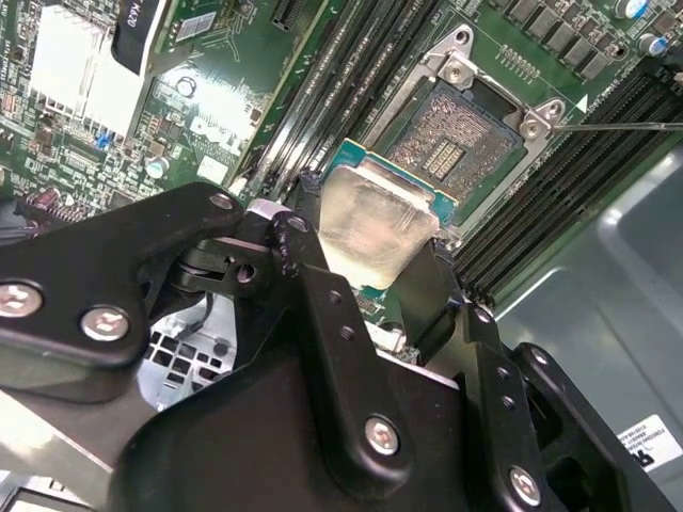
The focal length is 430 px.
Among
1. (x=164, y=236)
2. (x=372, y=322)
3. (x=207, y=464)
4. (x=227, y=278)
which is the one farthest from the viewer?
(x=372, y=322)

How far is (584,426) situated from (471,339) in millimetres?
30

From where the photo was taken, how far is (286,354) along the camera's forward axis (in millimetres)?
76

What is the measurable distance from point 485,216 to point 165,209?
17.9 cm

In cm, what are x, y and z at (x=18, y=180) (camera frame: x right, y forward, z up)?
(-17.1, 22.4, 3.9)

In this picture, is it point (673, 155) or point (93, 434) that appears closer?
point (93, 434)

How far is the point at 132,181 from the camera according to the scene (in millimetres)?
222

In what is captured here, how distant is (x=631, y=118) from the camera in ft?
0.637

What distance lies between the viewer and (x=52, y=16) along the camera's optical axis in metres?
0.170

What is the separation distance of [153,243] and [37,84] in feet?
0.533

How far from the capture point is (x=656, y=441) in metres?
0.155

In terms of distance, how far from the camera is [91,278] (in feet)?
0.214

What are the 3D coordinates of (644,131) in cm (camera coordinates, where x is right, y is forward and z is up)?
(14.3, 19.6, 5.7)

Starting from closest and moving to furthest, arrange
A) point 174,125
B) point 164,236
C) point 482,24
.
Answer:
point 164,236 → point 482,24 → point 174,125

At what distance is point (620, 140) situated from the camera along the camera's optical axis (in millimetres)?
200

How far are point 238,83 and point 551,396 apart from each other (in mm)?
174

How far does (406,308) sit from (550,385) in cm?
5.3

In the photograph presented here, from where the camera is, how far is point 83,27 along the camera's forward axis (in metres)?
0.173

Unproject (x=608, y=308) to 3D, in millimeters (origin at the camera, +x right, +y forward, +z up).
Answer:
(127, 198, -26)

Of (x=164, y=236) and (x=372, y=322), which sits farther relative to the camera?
(x=372, y=322)

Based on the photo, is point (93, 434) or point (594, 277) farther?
point (594, 277)

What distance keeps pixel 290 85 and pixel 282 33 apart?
28 mm

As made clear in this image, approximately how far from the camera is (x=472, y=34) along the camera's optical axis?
0.580ft
